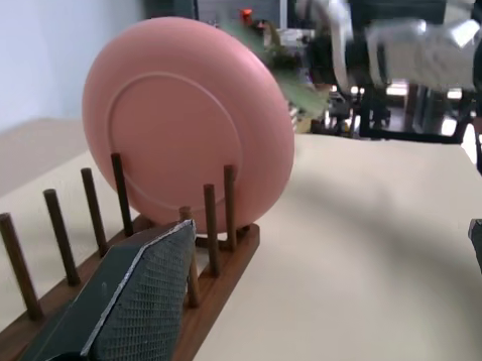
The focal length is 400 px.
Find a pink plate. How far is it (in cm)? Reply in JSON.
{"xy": [187, 126], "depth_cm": 31.5}
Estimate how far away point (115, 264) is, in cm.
7.1
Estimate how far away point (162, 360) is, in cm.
7.9
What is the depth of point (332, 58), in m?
0.437
